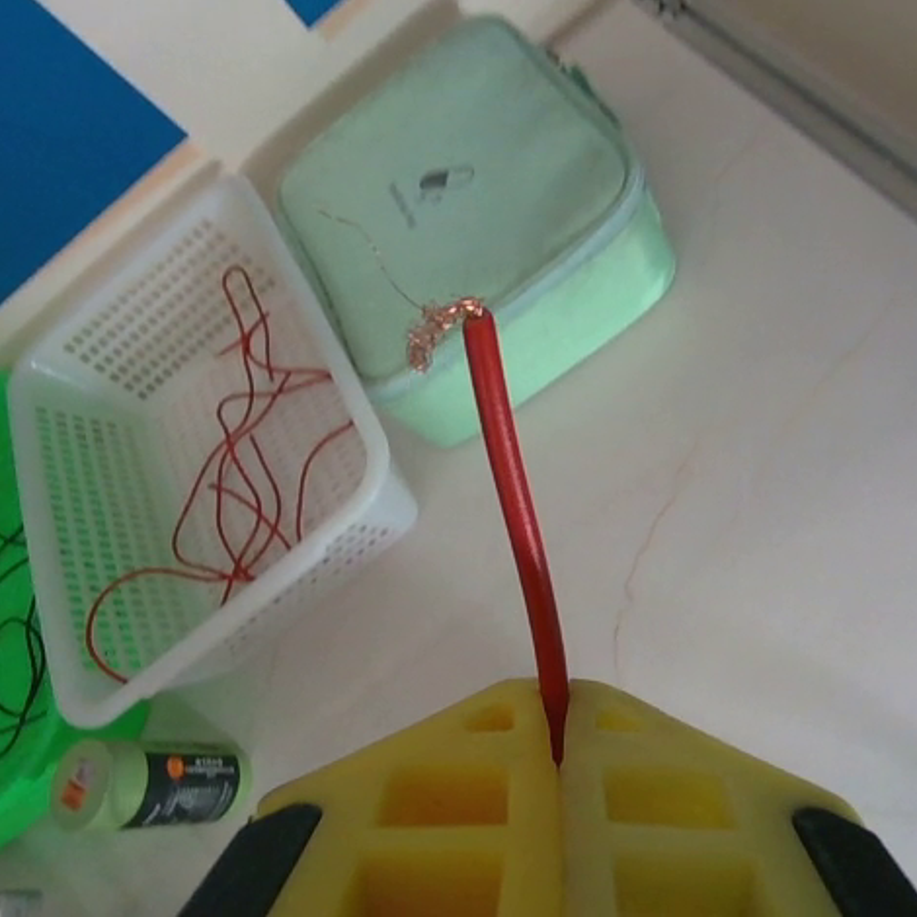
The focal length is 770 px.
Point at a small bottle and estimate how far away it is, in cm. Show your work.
Pixel: (110, 785)
Edge pixels: (53, 785), (248, 785)
Apparent span = 248 − 53 = 195 px
Actual span ≈ 11.2 cm
Distance from the camera = focal length × actual span ÷ apparent span = 770 × 11.2 ÷ 195 = 44.2 cm
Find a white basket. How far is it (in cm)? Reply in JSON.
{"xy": [114, 398], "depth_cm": 66.2}
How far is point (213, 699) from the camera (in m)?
0.544
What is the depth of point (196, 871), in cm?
50.0
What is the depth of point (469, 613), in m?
0.486
